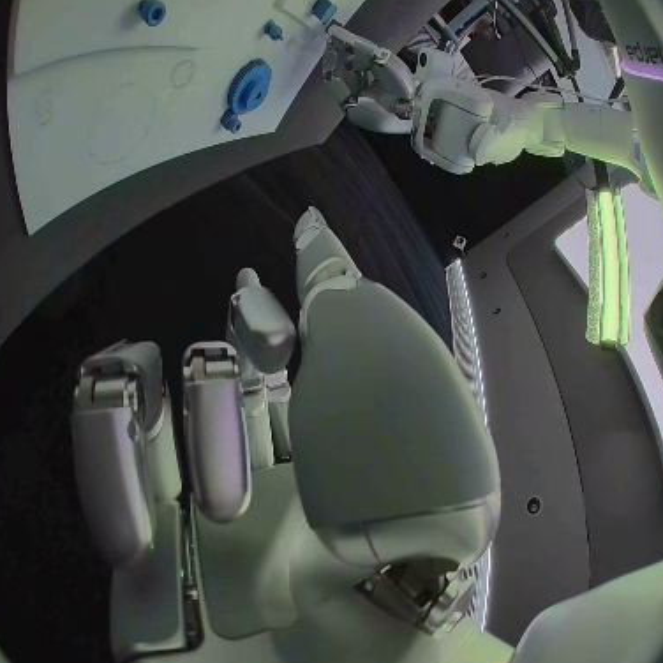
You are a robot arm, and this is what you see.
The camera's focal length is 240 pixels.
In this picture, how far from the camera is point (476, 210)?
Close to 91.2 inches.
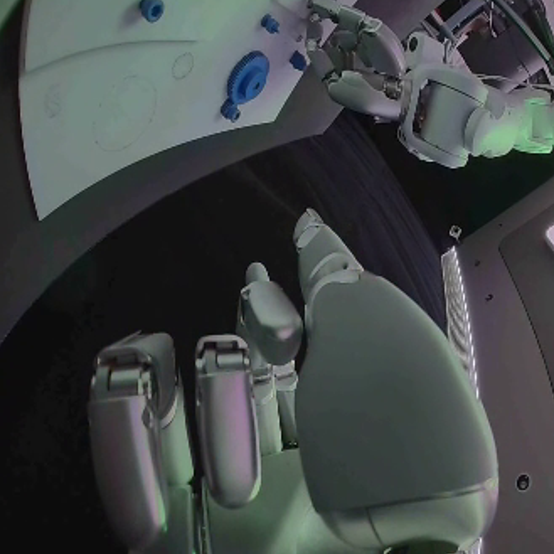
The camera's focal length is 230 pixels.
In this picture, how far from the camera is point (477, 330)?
Close to 50.2 inches.
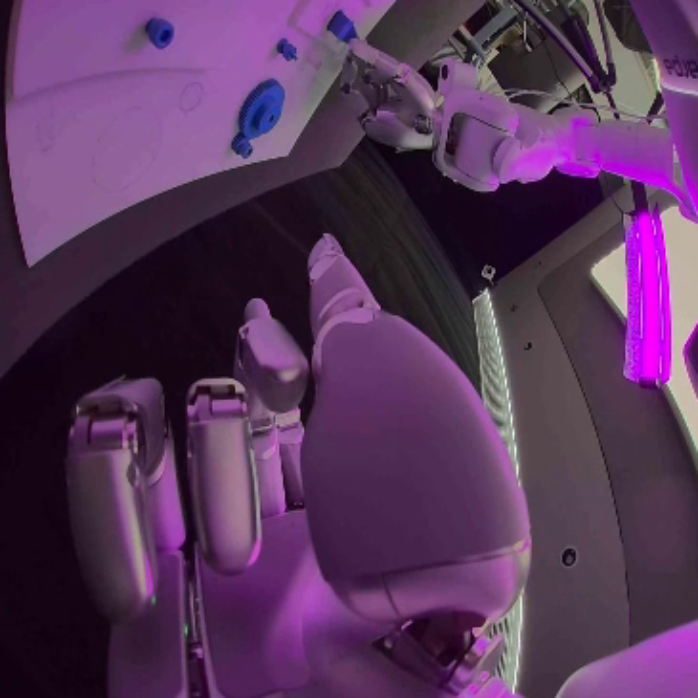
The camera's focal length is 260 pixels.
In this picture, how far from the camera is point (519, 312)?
Close to 80.0 inches.
